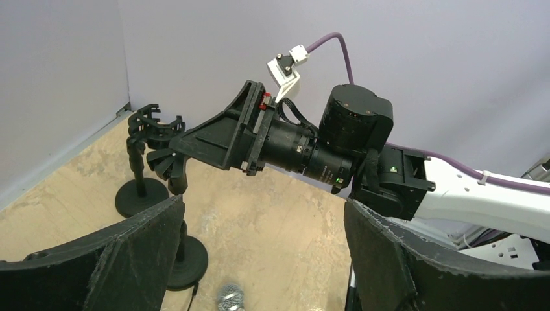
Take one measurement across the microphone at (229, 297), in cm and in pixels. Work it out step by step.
True size ≈ 4.8 cm
Endpoints: (218, 297), (243, 297)
Size in pixels = 243 - 218 = 25 px
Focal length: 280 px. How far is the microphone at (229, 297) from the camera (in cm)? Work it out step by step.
Distance = focal length · true size / size in pixels = 280 · 4.8 / 25 = 53.8 cm
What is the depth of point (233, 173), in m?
0.746
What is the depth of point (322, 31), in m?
0.556
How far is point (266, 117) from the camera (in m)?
0.313
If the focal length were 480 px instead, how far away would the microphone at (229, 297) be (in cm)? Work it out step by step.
Distance = focal length · true size / size in pixels = 480 · 4.8 / 25 = 92.2 cm
